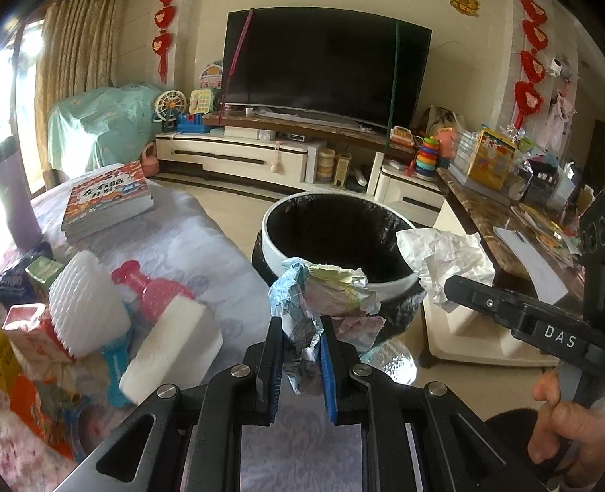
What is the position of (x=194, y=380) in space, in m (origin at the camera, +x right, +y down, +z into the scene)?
(-0.065, 0.079, 0.121)

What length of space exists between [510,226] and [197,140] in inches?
61.81

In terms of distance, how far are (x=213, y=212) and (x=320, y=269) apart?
1170 mm

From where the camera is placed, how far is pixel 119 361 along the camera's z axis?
0.124 metres

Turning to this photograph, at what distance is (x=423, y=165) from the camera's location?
1097 mm

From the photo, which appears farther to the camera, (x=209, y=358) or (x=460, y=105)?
(x=460, y=105)

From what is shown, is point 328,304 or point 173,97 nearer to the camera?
point 328,304

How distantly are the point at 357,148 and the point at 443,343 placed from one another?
1.113 meters

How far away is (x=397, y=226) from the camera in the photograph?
339mm

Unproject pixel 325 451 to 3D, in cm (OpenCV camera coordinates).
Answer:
(1.4, 11.9, 10.6)

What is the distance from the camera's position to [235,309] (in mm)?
179

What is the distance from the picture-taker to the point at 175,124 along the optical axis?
1.385 metres

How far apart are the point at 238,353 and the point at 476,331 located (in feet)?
2.701

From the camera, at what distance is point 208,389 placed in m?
0.065

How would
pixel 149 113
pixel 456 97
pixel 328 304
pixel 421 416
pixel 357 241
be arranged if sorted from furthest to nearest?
pixel 149 113 > pixel 456 97 > pixel 357 241 > pixel 328 304 > pixel 421 416

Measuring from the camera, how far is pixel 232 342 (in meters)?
0.158

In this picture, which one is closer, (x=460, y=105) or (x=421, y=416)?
(x=421, y=416)

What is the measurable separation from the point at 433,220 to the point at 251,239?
0.943 metres

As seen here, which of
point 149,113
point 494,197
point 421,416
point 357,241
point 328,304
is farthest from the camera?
point 149,113

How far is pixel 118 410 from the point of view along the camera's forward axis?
9.9cm

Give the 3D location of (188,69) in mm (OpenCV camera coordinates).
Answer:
(-841, -1349, 1354)

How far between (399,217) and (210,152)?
131.7 centimetres

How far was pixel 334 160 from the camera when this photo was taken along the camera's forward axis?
1.262 meters
